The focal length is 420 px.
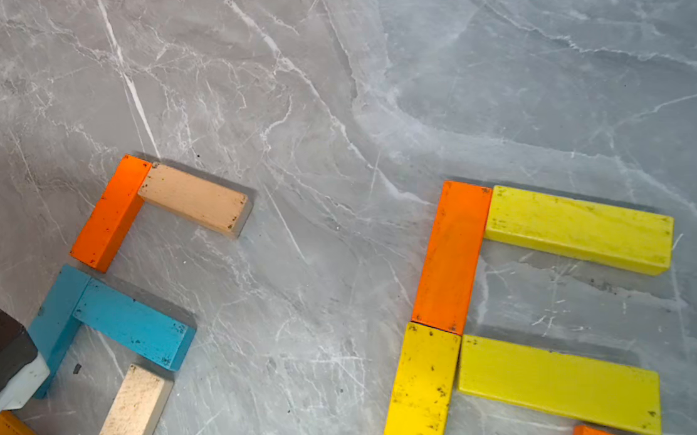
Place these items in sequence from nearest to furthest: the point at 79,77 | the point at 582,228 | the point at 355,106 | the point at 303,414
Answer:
1. the point at 303,414
2. the point at 582,228
3. the point at 355,106
4. the point at 79,77

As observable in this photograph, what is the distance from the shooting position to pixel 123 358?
272 mm

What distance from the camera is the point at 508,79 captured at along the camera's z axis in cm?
33.6

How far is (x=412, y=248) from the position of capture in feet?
0.952

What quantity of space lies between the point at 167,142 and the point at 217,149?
0.156ft

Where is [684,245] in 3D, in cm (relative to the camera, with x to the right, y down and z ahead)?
(18.4, 1.7, 28.2)

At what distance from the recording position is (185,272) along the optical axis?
0.294 metres

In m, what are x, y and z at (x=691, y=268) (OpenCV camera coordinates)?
(0.184, 0.029, 0.276)

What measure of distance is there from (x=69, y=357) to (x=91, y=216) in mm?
102

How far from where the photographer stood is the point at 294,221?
0.303 m

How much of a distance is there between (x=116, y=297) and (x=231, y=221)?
0.098 meters

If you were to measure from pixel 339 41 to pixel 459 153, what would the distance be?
0.135m

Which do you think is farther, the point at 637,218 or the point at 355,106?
the point at 355,106

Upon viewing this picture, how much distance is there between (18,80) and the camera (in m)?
0.387

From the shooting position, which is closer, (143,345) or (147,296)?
(143,345)

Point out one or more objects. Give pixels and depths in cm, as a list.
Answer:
- marble table (326,44): 36.5 cm

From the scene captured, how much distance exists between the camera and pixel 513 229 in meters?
0.275

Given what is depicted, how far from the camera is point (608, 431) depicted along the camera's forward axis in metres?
0.242
